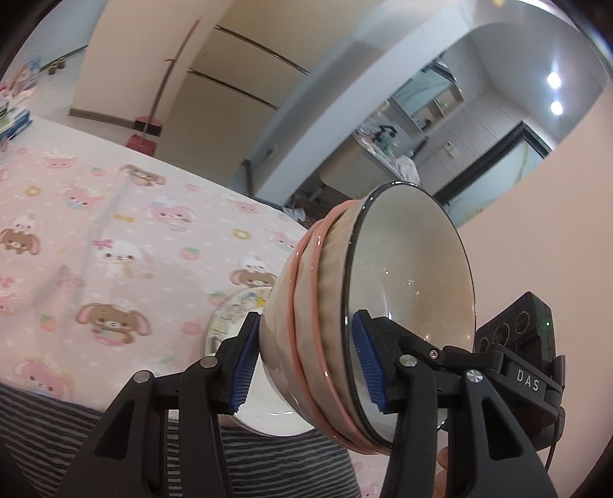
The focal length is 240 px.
Need depth of the surface at (x=297, y=109) from the camera. Tell me briefly. -> About 1412mm.
depth of the surface at (x=174, y=204)
Answer in a sentence. -> It's 348mm away.
Between the surface at (x=360, y=74) and the surface at (x=231, y=234), which is nearer the lens? Answer in a sentence. -> The nearer one is the surface at (x=231, y=234).
Which of these two is further from the camera: the surface at (x=130, y=267), the surface at (x=390, y=101)? Tell me briefly. -> Farther: the surface at (x=390, y=101)
Could you estimate how far the surface at (x=110, y=213) is from the camera? Answer in a sentence. -> The surface at (x=110, y=213) sits about 255mm away.
Estimate the distance that separates the surface at (x=390, y=101) and the surface at (x=110, y=213). Answer in a sentence. -> It comes to 1950mm.
need distance the surface at (x=130, y=267) to the surface at (x=174, y=204)
Tell me briefly. -> About 145mm.
